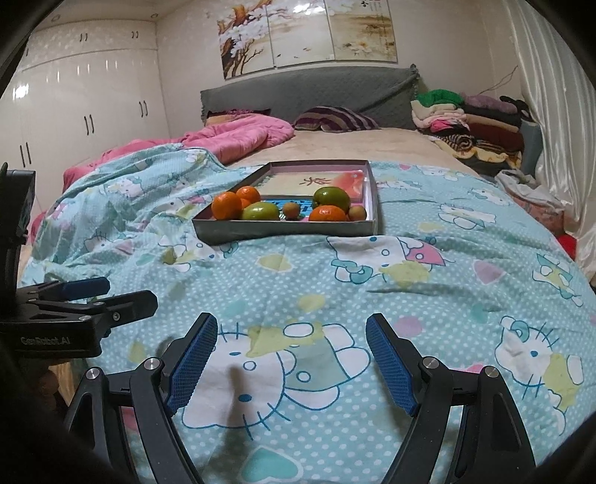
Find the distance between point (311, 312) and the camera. 17.6 centimeters
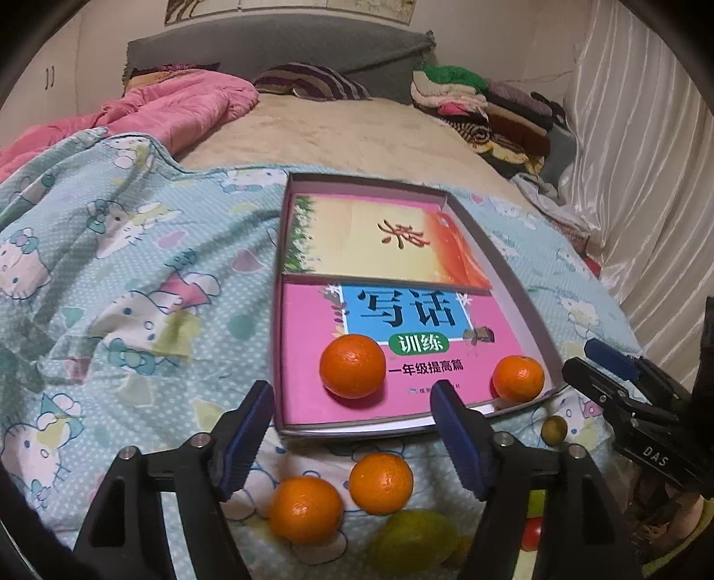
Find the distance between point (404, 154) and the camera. 54.5 centimeters
